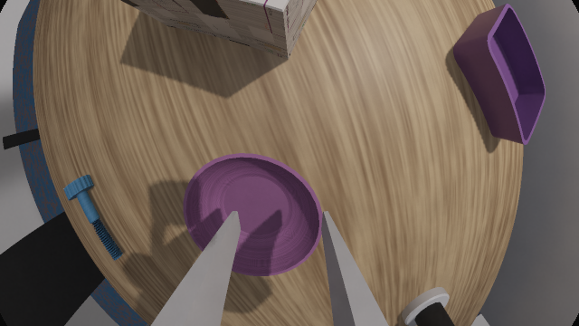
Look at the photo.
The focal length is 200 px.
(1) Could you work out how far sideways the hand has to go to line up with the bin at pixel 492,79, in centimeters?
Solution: right by 20.3
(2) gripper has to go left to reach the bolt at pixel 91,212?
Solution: yes
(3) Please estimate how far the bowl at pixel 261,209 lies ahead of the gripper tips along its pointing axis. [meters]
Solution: 0.056
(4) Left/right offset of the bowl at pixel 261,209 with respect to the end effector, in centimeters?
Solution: left by 2.1
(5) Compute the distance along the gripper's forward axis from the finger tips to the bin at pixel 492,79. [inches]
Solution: 1.4
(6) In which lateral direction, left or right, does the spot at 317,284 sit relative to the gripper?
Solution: right
